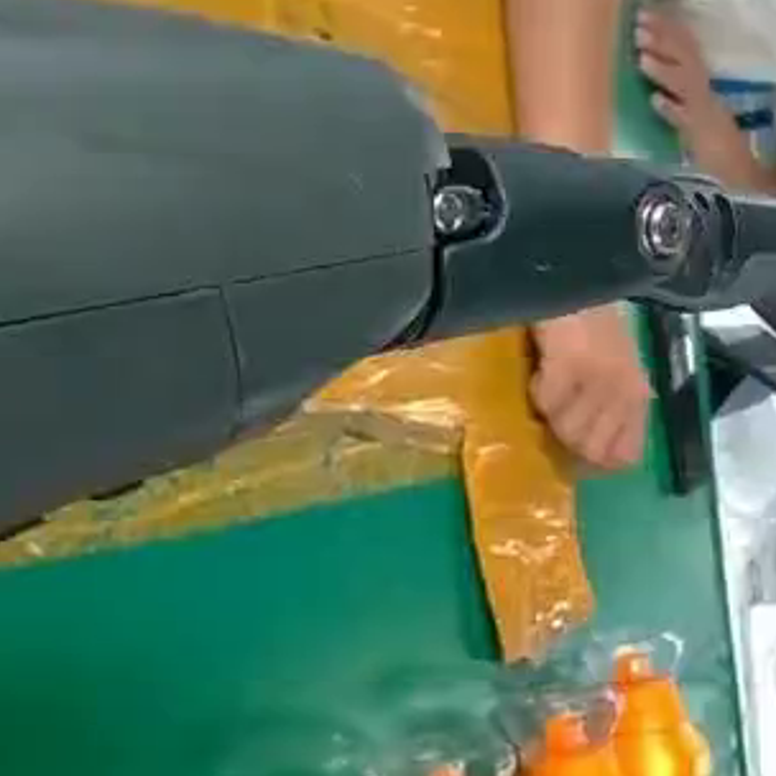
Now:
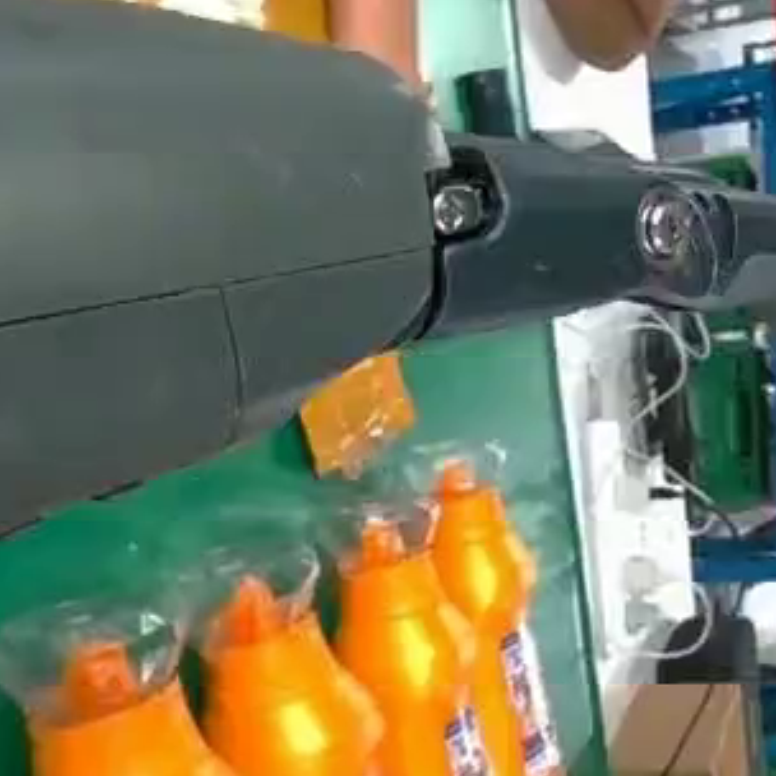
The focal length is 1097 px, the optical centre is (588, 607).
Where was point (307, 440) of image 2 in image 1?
[496, 630]
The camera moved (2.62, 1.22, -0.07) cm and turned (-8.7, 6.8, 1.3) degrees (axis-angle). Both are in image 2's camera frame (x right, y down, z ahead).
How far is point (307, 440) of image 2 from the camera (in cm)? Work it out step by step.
In image 1: (496, 630)
Lens distortion: small
Without the rotation = (496, 630) rotated by (8.7, -6.8, -1.3) degrees = (360, 465)
Shift in x = 360 - 307 = 53 px
Pixels from centre = 360 - 588 = -228 px
Depth = (focal length · move right - pixels from centre · move ahead) / shift = (1097 · 2.62 - (-228) · (-0.07)) / 53 = (2874.14 - 15.96) / 53 = 2858.18 / 53 = 53.9 cm
